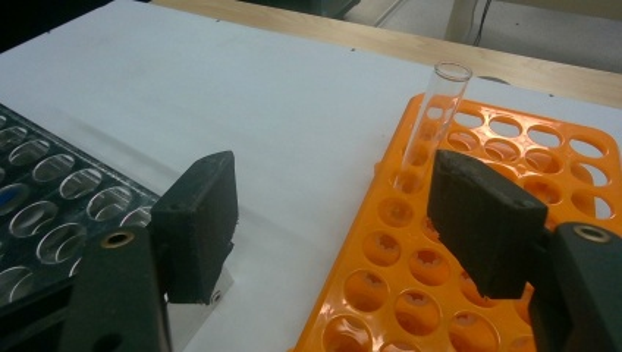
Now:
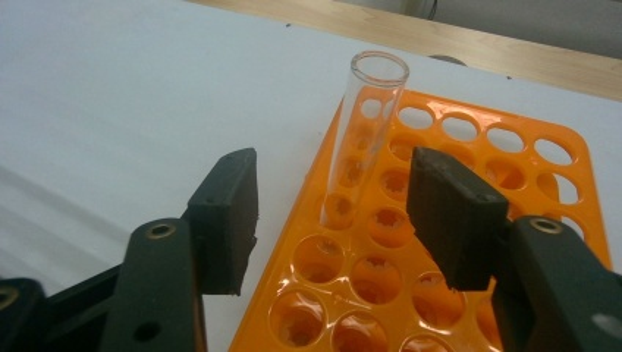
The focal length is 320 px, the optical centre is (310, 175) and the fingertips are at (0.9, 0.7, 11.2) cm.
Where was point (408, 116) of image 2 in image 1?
[462, 119]
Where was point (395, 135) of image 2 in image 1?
[452, 132]
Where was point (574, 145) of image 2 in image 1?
[604, 143]
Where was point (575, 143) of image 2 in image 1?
[606, 141]
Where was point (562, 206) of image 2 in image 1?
[594, 187]
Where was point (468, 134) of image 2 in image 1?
[512, 132]
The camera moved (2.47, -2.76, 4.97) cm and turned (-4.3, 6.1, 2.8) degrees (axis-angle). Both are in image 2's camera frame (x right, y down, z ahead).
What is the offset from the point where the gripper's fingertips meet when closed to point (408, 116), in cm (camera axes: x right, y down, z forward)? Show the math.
Same point in image 1: (462, 119)
Lens distortion: small
Corrected for the turn = (462, 119) rotated by (4.3, -6.1, -2.8) degrees = (421, 90)
Shift in y = 90 − 116 = -26 px
Pixels from centre = 90 − 175 = -85 px
Depth = (focal length × move down − pixels from centre × move ahead) / shift = (320 × (-2.76) − (-85) × 4.97) / (-26) = (-883.2 − (-422.45)) / (-26) = -460.75 / (-26) = 17.7 cm
Right of the camera = (x − centre x) × depth / focal length = (408 − 310) × 17.7 / 320 = 5.4 cm
Down from the camera = (y − centre y) × depth / focal length = (116 − 175) × 17.7 / 320 = -3.3 cm
Offset = (right, down, depth) − fingertips = (5.4, -3.3, 17.7) − (0.9, 0.7, 11.2) = (4.5, -4.0, 6.5) cm
Between the fingers? no
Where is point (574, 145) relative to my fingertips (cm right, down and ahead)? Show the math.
Same point in image 1: (604, 143)
Lens distortion: small
Corrected for the turn = (604, 143) rotated by (4.3, -6.1, -2.8) degrees = (547, 110)
Shift in y = 110 − 145 = -35 px
Pixels from centre = 110 − 175 = -65 px
Depth = (focal length × move down − pixels from centre × move ahead) / shift = (320 × (-2.76) − (-65) × 4.97) / (-35) = (-883.2 − (-323.05)) / (-35) = -560.15 / (-35) = 16.0 cm
Right of the camera = (x − centre x) × depth / focal length = (574 − 310) × 16.0 / 320 = 13.2 cm
Down from the camera = (y − centre y) × depth / focal length = (145 − 175) × 16.0 / 320 = -1.5 cm
Offset = (right, down, depth) − fingertips = (13.2, -1.5, 16.0) − (0.9, 0.7, 11.2) = (12.3, -2.2, 4.8) cm
Between the fingers? no
